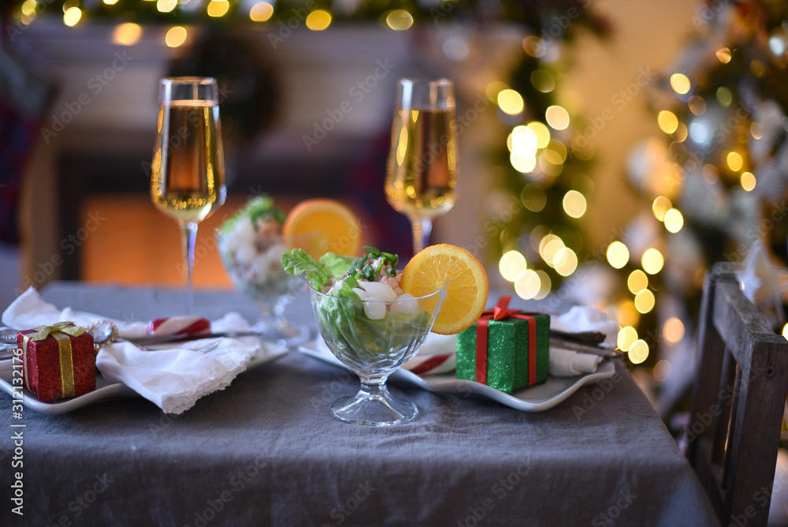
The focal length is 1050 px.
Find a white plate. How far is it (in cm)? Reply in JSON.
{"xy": [473, 388], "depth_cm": 87.2}
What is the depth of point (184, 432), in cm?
81.6
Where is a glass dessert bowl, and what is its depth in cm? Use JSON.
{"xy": [262, 270], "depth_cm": 101.9}
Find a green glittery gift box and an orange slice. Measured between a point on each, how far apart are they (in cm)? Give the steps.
Green glittery gift box: pixel (506, 349), depth ≈ 86.5 cm
Orange slice: pixel (455, 282), depth ≈ 86.0 cm
Gap across the image ≈ 6.9 cm
Depth gap = 86.5 - 86.0 = 0.5 cm
Straight-line distance = √(gap across the image² + depth gap²) = √(6.9² + 0.5²) = 6.9 cm
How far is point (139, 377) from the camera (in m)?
0.837
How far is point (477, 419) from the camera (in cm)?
85.4
